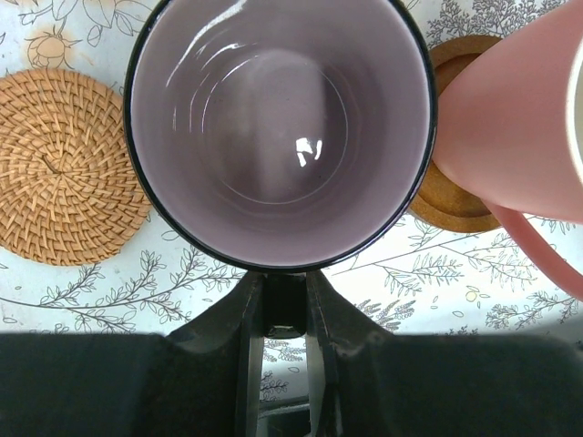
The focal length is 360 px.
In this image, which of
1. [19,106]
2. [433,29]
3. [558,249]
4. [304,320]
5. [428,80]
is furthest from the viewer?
[558,249]

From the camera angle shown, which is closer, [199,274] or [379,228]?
[379,228]

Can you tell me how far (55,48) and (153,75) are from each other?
0.121 meters

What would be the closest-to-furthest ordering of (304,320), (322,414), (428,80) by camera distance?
(322,414) → (428,80) → (304,320)

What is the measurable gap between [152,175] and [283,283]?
0.053 metres

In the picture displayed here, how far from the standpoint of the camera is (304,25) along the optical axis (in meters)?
0.111

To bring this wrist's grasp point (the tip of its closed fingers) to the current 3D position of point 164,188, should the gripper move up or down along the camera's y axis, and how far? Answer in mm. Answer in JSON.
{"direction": "up", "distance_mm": 28}

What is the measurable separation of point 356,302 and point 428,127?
0.454ft

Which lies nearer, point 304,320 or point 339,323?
point 339,323

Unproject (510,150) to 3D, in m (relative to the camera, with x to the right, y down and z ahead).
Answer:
(0.075, -0.025, 0.122)

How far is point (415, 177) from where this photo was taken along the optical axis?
10.3 centimetres

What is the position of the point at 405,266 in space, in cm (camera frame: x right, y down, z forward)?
(6.9, 2.6, 21.7)

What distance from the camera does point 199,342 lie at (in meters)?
0.067

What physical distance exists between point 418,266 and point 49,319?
8.51 inches

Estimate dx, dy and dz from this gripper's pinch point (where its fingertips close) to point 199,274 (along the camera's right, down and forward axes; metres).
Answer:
(-0.050, 0.011, 0.053)

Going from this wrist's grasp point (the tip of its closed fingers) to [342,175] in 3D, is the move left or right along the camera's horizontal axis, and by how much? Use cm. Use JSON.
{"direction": "right", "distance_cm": 2.2}

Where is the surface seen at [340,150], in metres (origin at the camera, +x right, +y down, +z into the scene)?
(0.017, -0.027, 0.131)

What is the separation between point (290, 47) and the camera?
0.118 metres

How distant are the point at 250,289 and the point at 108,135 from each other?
0.125 metres

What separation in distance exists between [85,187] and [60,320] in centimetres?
7.8

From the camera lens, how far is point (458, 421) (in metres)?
0.029

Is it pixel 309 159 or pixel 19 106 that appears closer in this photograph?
pixel 309 159

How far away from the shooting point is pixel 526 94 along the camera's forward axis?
11.0 cm

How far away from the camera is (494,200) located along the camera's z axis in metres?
0.162

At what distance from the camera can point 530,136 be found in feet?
0.361

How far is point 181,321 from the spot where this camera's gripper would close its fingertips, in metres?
0.092

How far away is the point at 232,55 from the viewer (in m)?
0.115
